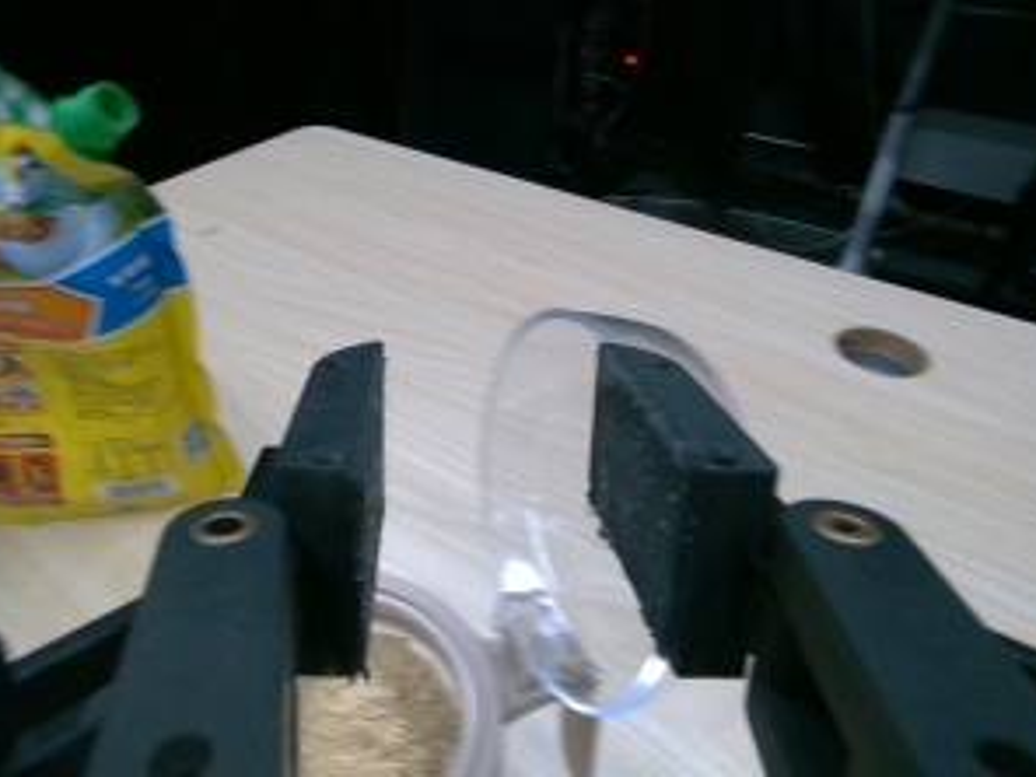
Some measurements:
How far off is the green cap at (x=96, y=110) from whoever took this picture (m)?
0.244 meters
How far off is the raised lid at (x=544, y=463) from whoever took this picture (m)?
0.186 meters
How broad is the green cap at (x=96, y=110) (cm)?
2.5 centimeters
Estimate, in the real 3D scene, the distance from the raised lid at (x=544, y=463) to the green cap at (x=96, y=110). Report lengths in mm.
181 millimeters
